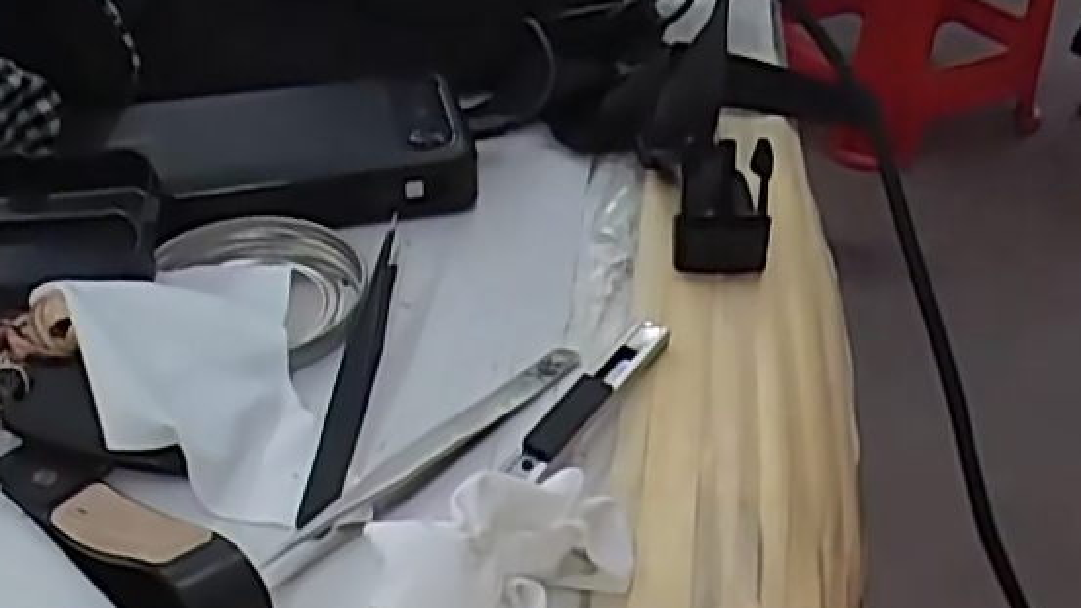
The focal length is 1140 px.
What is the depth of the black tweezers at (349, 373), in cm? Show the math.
Edge pixels: (393, 220), (313, 519)
Real span parallel to the image plane: about 9.5 cm
Span in pixels = sqrt((393 - 313)^2 + (519 - 220)^2) = 310 px
Distance = focal length * real span / span in pixels = 1140 * 9.5 / 310 = 34.9 cm
